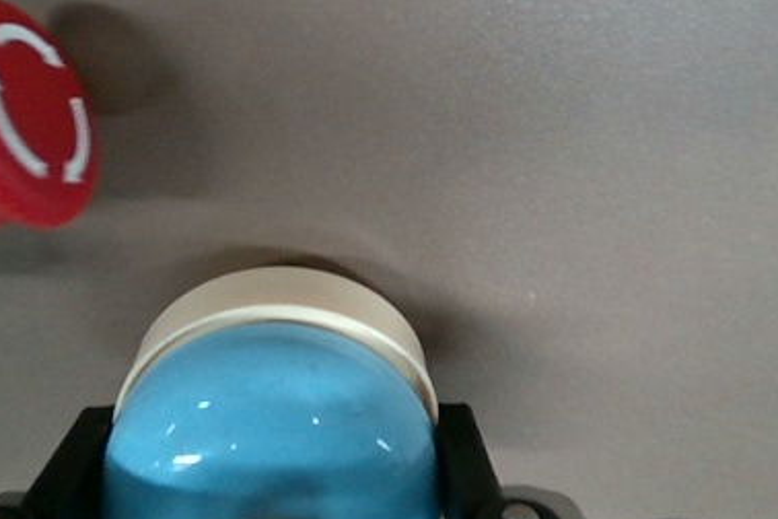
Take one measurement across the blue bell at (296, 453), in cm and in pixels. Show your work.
Physical size ≈ 5.2 cm
Endpoints: (108, 453), (435, 453)
Size in pixels = 435 - 108 = 327 px
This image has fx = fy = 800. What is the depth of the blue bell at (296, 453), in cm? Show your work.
Depth = focal length * physical size / size in pixels = 800 * 5.2 / 327 = 12.7 cm
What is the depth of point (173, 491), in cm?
12.0
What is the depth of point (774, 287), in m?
0.153
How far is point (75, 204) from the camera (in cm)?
13.1
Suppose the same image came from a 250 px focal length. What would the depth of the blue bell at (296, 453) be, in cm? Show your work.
Depth = focal length * physical size / size in pixels = 250 * 5.2 / 327 = 4.0 cm
